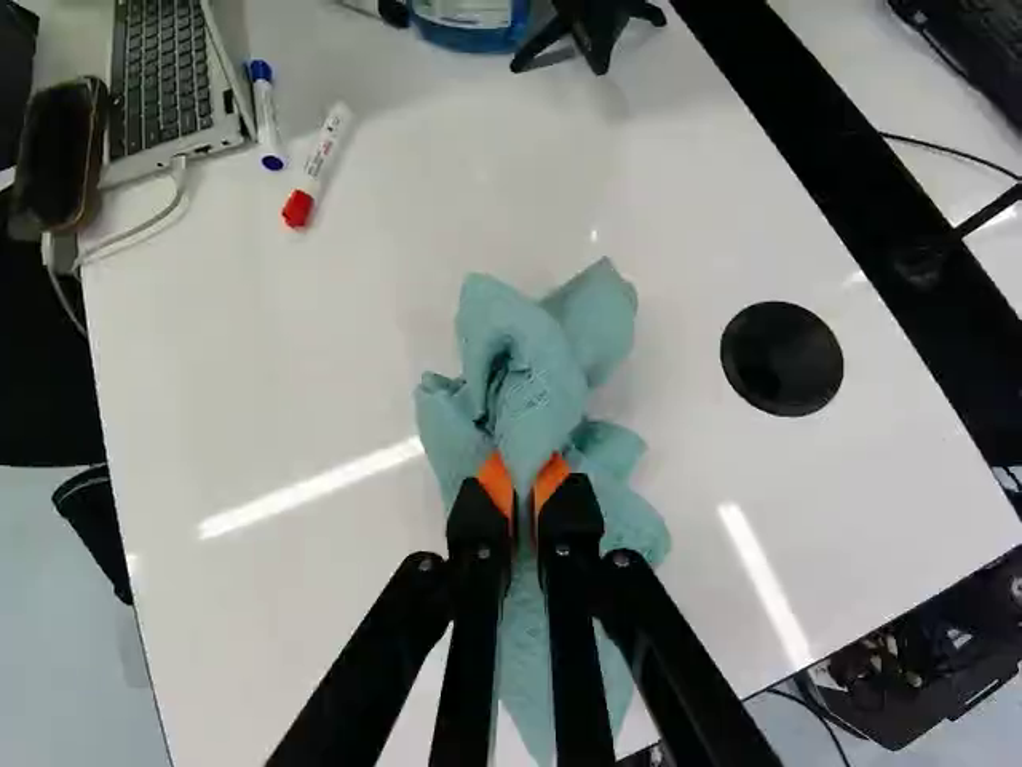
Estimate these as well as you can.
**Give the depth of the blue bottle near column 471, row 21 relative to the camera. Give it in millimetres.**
329 millimetres

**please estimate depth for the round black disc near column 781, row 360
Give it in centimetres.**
28.3 centimetres

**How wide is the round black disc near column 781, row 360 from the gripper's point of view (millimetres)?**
90 millimetres

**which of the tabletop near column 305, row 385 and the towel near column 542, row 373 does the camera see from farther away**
the tabletop

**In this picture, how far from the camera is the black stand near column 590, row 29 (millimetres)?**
278 millimetres

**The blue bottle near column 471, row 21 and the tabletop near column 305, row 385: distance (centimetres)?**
34.7 centimetres

